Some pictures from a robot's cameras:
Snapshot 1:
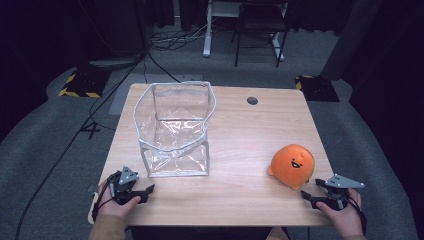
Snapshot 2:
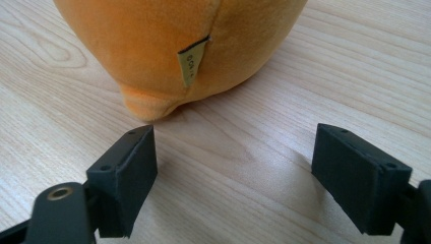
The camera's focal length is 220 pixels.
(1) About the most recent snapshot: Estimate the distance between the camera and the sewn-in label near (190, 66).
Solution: ~7.5 cm
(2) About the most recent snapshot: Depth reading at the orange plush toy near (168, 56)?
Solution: ~7.4 cm
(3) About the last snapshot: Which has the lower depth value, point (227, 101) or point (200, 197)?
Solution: point (200, 197)
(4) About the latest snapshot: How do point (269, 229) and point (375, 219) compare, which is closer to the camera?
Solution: point (375, 219)
